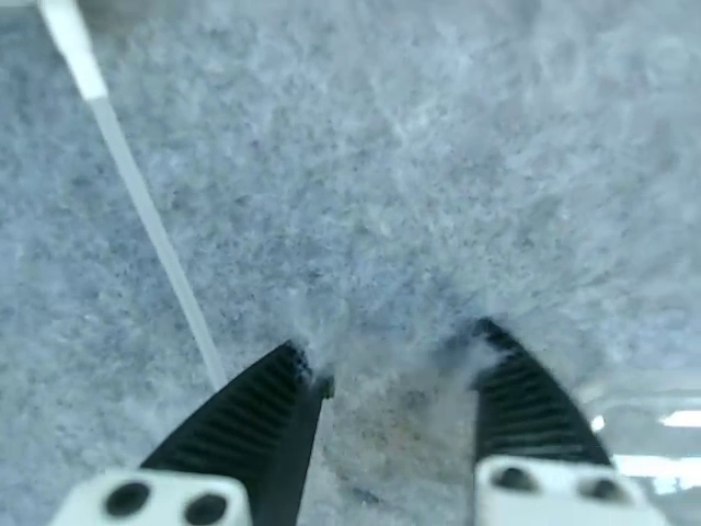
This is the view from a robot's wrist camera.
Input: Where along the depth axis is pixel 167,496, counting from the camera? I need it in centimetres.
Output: 7.3
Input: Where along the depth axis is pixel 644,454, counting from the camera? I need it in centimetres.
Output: 12.9
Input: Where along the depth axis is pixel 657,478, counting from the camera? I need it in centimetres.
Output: 13.2
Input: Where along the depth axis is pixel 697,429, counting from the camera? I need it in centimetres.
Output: 12.3
